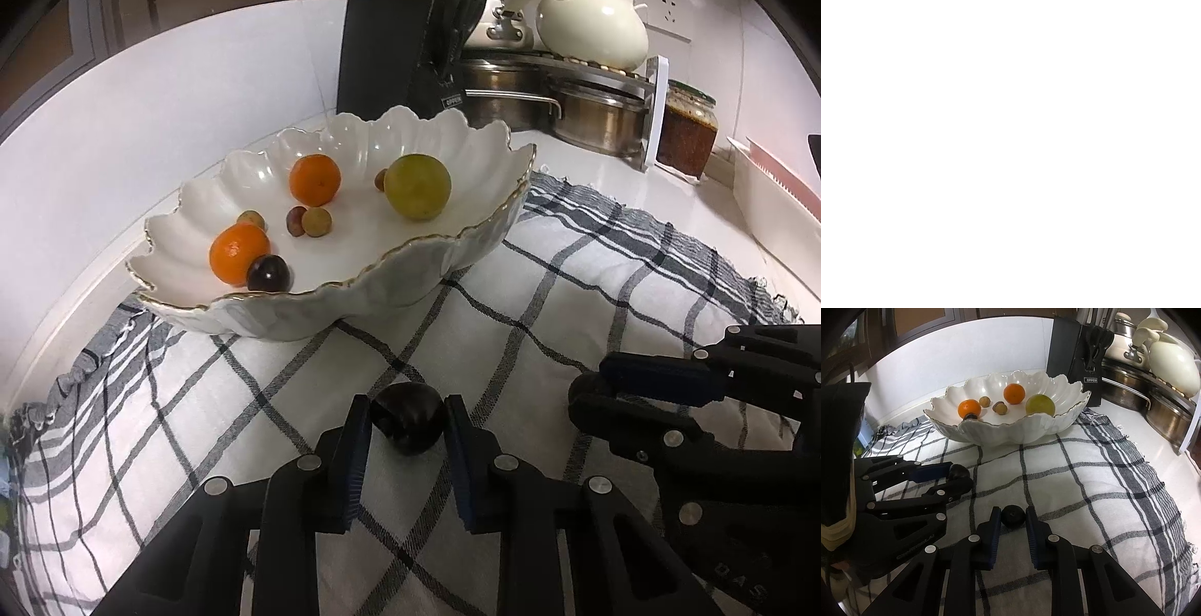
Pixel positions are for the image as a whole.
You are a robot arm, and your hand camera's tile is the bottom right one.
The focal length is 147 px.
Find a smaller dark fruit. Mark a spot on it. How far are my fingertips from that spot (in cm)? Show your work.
Where the fingertips would meet: at (1014, 511), depth: about 12.9 cm
Smaller dark fruit: at (1012, 516), depth: about 12.0 cm
Forward = object depth - fingertip depth = 12.0 - 12.9 = -0.9 cm
Right of the fingertips: about -0.1 cm
Down from the fingertips: about 0.2 cm
Total distance = sqrt(forward^2 + right^2 + down^2) = sqrt((-0.9)^2 + (-0.1)^2 + 0.2^2) = 0.9 cm
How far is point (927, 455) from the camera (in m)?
0.23
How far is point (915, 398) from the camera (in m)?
0.33
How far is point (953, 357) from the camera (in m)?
0.28
